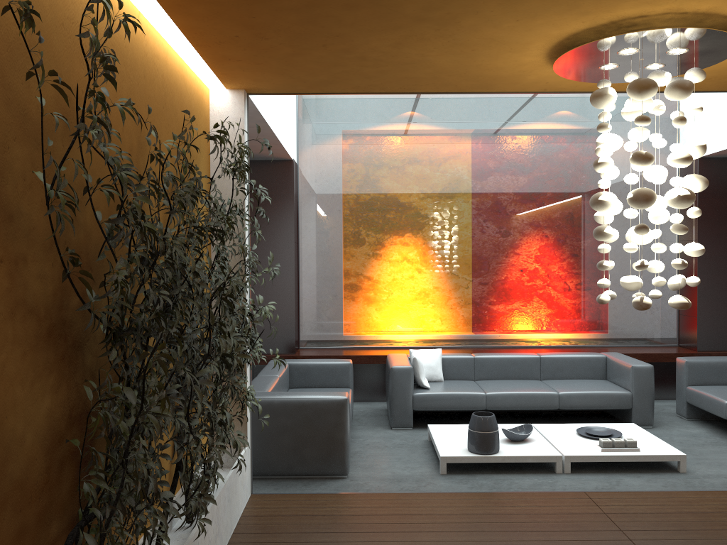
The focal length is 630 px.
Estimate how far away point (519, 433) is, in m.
5.535
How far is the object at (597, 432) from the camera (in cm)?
574.8
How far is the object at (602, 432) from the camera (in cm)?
574.8
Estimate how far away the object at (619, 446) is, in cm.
529.8
